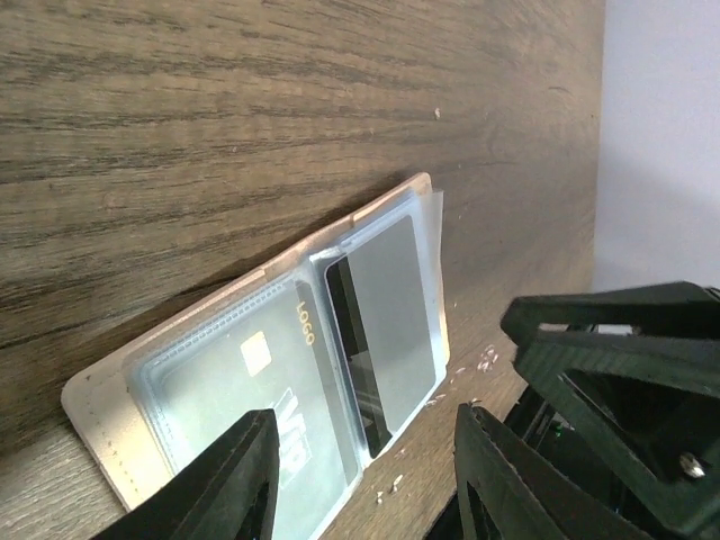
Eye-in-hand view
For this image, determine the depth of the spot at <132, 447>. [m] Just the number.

0.101

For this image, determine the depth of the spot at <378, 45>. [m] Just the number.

0.172

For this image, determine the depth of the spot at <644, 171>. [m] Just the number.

0.574

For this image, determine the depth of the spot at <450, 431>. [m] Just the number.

0.261

